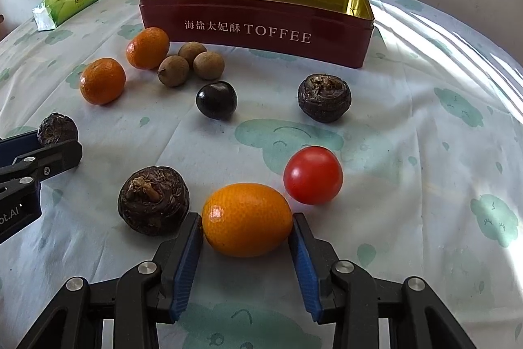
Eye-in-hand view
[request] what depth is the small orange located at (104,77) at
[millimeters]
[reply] ~167 mm
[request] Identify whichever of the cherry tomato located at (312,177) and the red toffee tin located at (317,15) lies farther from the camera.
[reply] the red toffee tin
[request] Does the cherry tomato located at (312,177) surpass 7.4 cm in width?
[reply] no
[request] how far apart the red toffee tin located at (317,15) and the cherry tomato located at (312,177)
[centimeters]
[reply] ~14.5 cm
